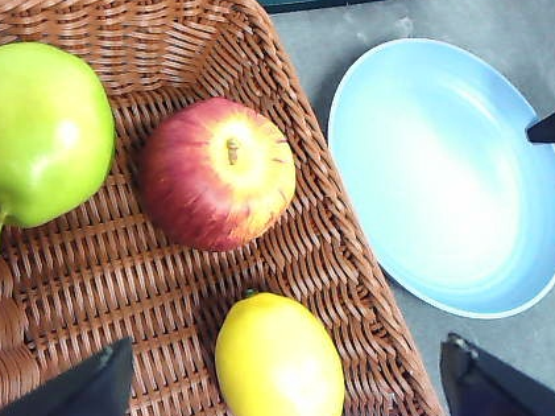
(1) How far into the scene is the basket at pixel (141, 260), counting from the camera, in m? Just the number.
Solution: 0.310
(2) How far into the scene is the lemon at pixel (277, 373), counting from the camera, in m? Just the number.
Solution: 0.267
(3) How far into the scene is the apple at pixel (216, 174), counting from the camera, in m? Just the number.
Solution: 0.266
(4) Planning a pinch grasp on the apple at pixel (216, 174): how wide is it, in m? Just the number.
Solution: 0.074
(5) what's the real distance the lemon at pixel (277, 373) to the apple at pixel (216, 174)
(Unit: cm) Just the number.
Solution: 9.2
